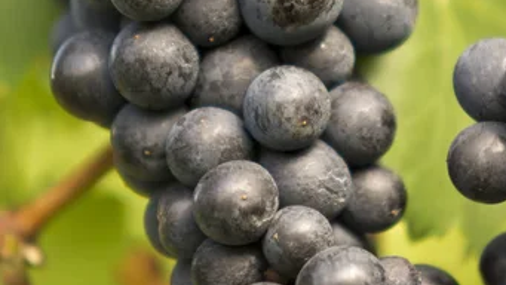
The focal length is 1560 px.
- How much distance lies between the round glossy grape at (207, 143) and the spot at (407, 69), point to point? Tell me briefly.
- Roughly 2.8 inches in a straight line.
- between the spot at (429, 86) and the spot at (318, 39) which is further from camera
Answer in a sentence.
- My answer is the spot at (429, 86).
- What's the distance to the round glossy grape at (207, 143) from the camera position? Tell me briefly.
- 9.1 inches.
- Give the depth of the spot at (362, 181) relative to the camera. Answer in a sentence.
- The spot at (362, 181) sits about 9.6 inches away.
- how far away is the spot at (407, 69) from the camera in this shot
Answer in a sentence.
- The camera is 11.5 inches from the spot at (407, 69).
